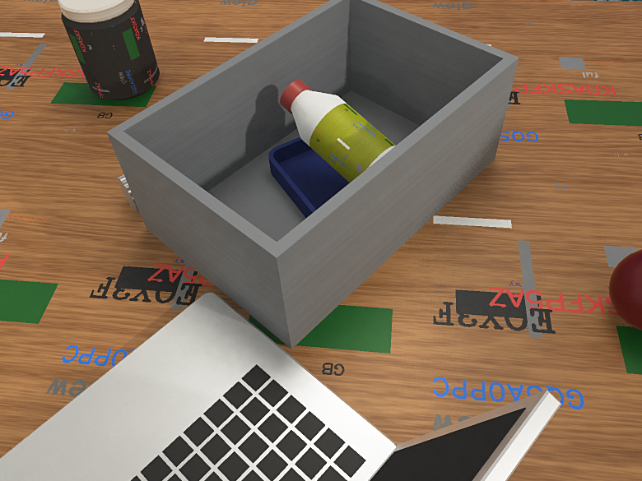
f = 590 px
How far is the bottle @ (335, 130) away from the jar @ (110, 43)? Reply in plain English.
Just about 29.8 cm.
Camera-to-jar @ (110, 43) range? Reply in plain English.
About 65.1 cm.
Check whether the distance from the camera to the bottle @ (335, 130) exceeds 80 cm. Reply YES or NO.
NO
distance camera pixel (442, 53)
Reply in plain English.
About 57.1 cm.
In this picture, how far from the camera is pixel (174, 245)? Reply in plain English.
The depth is 54.4 cm.
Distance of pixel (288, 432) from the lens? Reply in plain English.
Estimated at 42.5 cm.
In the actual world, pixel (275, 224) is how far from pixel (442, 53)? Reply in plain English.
Somewhere around 23.0 cm.
